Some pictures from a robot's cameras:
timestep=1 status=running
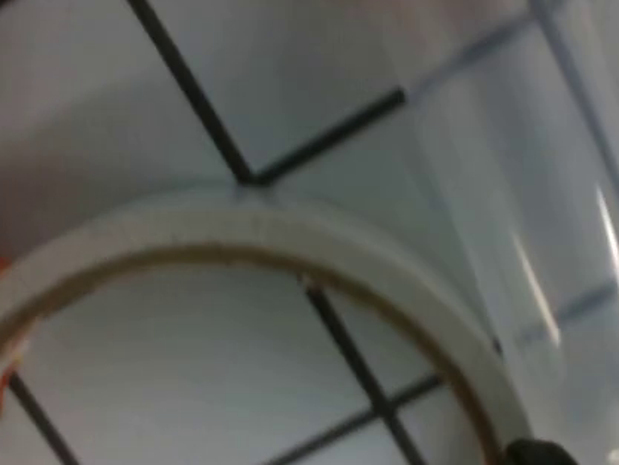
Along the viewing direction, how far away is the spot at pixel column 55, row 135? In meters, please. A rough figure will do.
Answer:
0.14
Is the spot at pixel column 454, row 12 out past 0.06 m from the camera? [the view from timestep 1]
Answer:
Yes
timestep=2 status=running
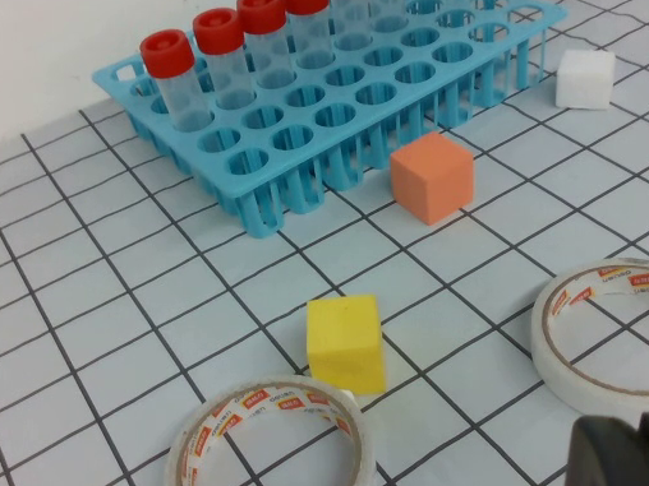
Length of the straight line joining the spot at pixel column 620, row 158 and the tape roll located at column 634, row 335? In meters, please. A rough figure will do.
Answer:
0.15
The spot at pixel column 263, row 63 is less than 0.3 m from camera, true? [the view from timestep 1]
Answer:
Yes
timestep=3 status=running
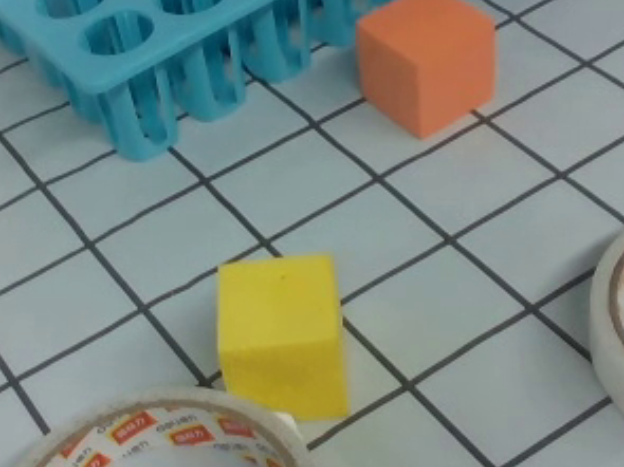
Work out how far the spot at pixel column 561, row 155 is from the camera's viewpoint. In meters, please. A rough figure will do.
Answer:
0.45
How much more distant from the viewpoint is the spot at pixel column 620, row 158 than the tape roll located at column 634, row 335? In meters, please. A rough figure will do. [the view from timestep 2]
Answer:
0.11
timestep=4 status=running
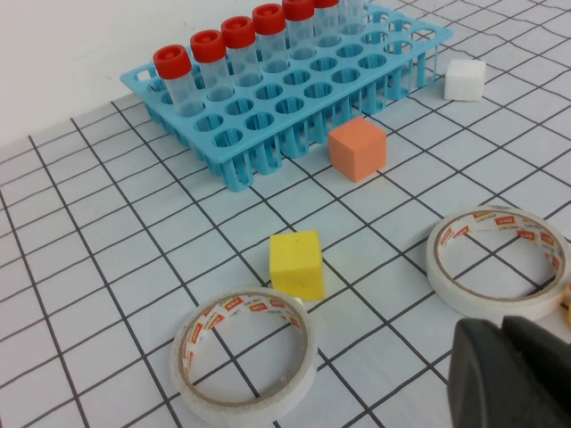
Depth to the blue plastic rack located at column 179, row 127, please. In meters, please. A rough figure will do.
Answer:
0.48
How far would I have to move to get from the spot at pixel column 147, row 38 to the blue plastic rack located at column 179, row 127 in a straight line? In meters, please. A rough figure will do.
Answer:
0.20
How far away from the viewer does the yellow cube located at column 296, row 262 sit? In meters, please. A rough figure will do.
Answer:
0.36
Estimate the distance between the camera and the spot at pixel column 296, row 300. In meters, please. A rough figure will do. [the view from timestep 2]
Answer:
0.43
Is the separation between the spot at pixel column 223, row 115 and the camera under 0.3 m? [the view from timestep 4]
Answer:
No
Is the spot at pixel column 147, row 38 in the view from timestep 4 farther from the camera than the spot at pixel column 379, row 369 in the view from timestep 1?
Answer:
Yes
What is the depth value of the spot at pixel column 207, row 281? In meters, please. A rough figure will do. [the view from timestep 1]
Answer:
0.14
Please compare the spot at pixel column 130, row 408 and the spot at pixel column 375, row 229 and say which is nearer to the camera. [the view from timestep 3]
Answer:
spot at pixel column 130, row 408
